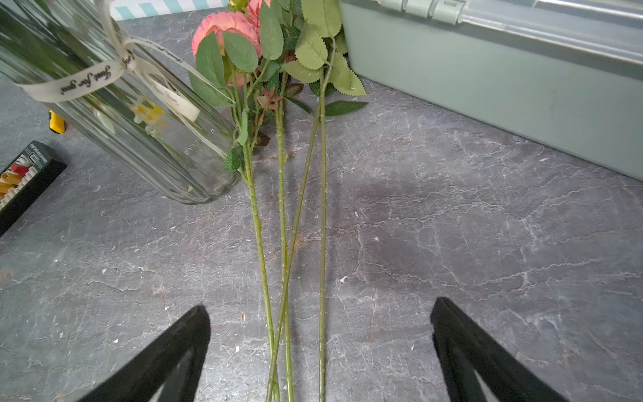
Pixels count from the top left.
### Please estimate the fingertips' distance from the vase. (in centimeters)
Approximately 20 cm

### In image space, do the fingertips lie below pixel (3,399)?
No

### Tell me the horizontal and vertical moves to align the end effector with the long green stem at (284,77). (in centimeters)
4 cm left; 8 cm up

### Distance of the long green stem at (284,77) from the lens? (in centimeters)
Approximately 29 cm

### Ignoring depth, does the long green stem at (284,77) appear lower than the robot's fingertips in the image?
No

